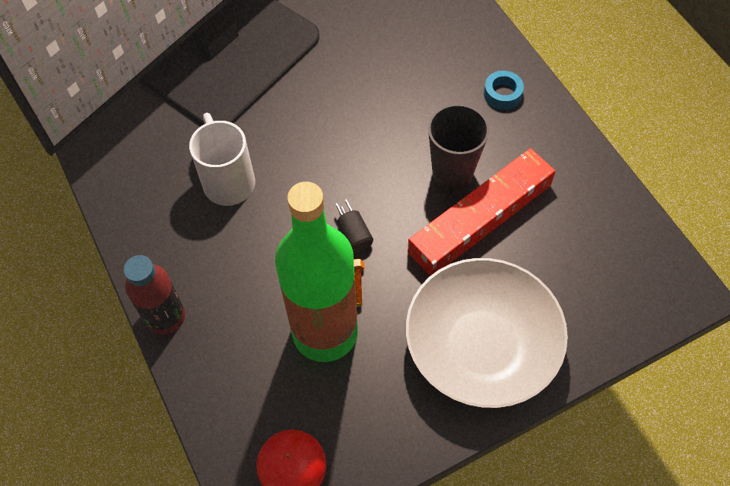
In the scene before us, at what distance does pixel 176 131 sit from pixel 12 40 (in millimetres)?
296

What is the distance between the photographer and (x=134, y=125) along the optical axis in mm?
1137

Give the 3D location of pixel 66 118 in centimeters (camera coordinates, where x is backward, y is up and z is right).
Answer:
(-99.0, 14.3, -34.4)

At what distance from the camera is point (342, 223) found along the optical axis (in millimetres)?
1036

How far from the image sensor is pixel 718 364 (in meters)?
1.601

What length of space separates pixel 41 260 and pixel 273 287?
885 millimetres

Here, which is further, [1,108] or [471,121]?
[1,108]

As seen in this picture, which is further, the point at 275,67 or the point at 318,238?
the point at 275,67

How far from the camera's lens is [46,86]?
3.065 feet

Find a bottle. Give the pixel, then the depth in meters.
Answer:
[153, 295], 0.915 meters

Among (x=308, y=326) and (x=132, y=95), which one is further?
(x=132, y=95)

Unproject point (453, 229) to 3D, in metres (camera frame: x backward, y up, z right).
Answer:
(-1.015, 0.016, 0.105)

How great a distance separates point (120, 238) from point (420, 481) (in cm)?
46.5

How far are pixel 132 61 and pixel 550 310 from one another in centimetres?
57.0

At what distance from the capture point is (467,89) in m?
1.157

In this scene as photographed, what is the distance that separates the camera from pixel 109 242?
105.5 cm

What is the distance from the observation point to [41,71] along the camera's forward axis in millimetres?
915

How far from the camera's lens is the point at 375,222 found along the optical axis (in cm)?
106.2
